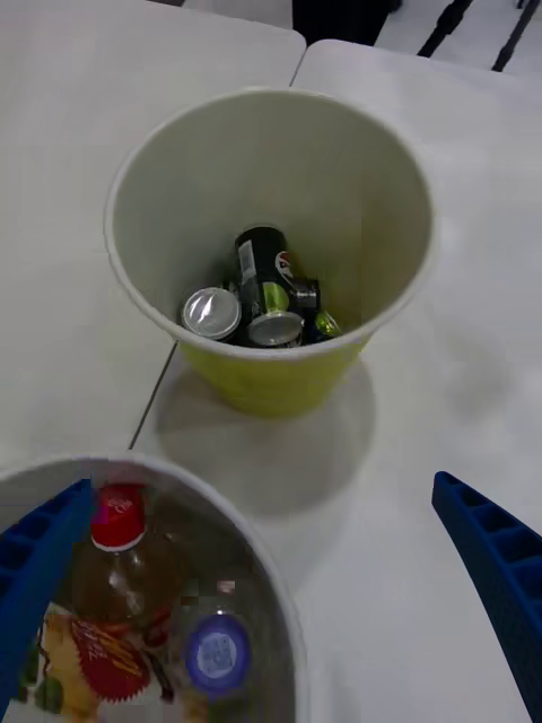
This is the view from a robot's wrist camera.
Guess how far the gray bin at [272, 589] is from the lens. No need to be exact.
~0.20 m
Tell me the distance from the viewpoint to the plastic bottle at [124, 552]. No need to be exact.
~0.26 m
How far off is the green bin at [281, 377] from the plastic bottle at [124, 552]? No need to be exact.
~0.14 m
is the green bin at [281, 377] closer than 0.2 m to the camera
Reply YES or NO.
NO
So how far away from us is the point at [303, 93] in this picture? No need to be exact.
~0.31 m
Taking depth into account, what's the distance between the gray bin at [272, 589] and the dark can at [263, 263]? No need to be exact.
~0.26 m
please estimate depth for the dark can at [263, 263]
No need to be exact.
~0.38 m
